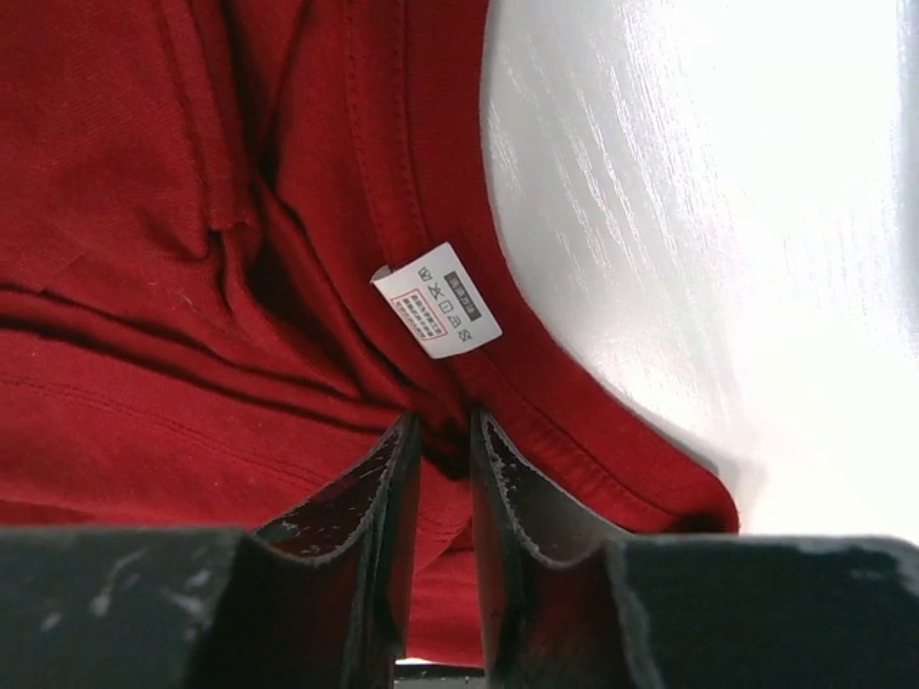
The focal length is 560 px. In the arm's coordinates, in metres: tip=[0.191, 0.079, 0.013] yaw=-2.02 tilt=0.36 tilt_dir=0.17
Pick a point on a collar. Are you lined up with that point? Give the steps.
Collar: at (442, 424)
Going straight down, the gripper lands at: (445, 425)
Error right in the picture ≈ 0.000 m
Error up in the picture ≈ 0.002 m
Picture right, in the arm's axes = (cos(yaw), sin(yaw)) = (cos(-2.02), sin(-2.02)) = (-0.434, -0.901)
Picture up, in the arm's axes = (-sin(yaw), cos(yaw)) = (0.901, -0.434)
Move = error right × picture right + error up × picture up = 0.000 × (-0.434, -0.901) + 0.002 × (0.901, -0.434) = (0.002, -0.001) m
Goal = tip + move = (0.191, 0.079) + (0.002, -0.001) = (0.193, 0.078) m
Distance to move = √(0.002² + (-0.001)²) = 0.002 m
Lined up (within 0.02 m)? 0.002 < 0.02, so yes
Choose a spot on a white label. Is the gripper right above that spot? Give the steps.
White label: at (438, 299)
Going straight down, the gripper lands at: (445, 425)
Error right in the picture ≈ 0.000 m
Error up in the picture ≈ 0.041 m
Picture right, in the arm's axes = (cos(yaw), sin(yaw)) = (cos(-2.02), sin(-2.02)) = (-0.434, -0.901)
Picture up, in the arm's axes = (-sin(yaw), cos(yaw)) = (0.901, -0.434)
Move = error right × picture right + error up × picture up = 0.000 × (-0.434, -0.901) + 0.041 × (0.901, -0.434) = (0.037, -0.018) m
Goal = tip + move = (0.191, 0.079) + (0.037, -0.018) = (0.228, 0.061) m
Distance to move = √(0.037² + (-0.018)²) = 0.041 m
Lined up (within 0.02 m)? 0.041 ≥ 0.02, so no
